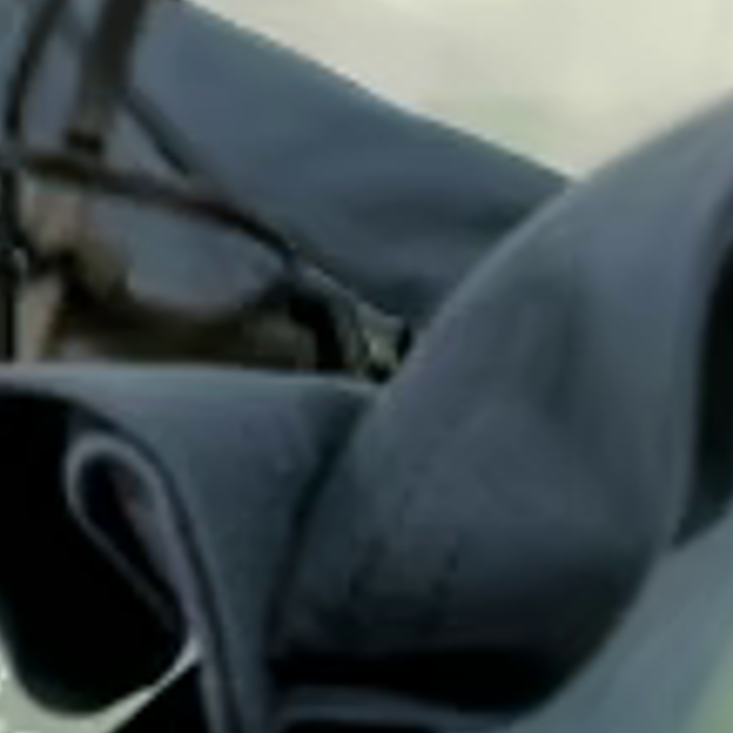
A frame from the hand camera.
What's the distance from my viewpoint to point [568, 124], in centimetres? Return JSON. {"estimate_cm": 42.1}
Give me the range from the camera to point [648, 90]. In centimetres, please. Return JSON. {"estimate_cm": 41.1}
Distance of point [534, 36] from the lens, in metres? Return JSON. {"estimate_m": 0.427}
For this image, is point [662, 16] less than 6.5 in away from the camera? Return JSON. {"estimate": false}
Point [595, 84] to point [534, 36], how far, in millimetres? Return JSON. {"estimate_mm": 23}
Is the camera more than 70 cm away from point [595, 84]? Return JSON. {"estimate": false}
